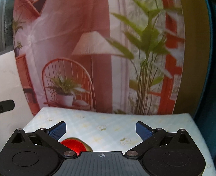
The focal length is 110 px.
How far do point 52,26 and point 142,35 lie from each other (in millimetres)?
516

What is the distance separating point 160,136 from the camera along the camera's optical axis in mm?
74

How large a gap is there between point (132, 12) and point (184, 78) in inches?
17.26

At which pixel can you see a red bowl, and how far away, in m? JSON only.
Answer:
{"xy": [72, 146], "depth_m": 0.330}

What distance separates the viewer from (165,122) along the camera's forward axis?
0.488 meters

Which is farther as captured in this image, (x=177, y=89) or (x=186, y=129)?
(x=177, y=89)

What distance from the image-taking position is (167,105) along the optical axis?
565mm

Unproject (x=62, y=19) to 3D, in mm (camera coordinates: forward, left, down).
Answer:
(490, 251, -406)

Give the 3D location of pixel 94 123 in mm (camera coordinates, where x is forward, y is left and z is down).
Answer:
(519, 66, 179)

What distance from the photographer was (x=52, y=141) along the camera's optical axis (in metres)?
0.063

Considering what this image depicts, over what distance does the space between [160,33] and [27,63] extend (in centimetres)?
92.7

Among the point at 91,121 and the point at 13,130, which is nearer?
the point at 91,121

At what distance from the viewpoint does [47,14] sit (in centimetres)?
48.4

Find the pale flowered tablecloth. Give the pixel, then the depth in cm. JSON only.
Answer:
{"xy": [106, 123], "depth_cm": 52.4}

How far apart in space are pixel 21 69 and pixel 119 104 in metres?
0.849

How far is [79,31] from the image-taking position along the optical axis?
0.509 metres

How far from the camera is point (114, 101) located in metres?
0.649

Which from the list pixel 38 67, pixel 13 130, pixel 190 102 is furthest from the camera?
pixel 13 130

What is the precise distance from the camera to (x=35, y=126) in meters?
0.478
